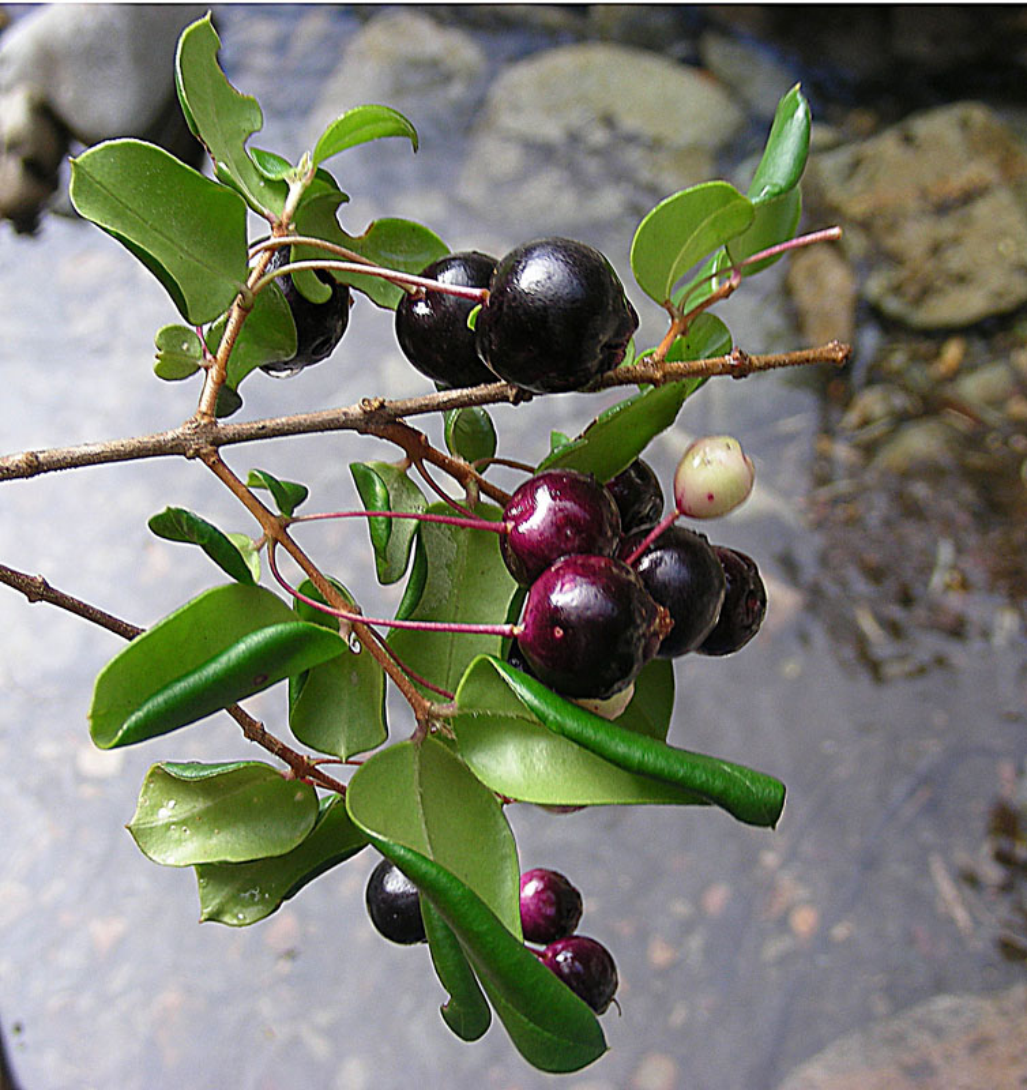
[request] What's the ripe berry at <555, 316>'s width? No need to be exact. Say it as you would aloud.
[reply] one centimetre
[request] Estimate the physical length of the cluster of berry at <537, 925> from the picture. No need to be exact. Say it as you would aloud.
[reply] two centimetres
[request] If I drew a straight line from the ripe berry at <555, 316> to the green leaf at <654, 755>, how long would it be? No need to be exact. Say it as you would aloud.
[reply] three centimetres
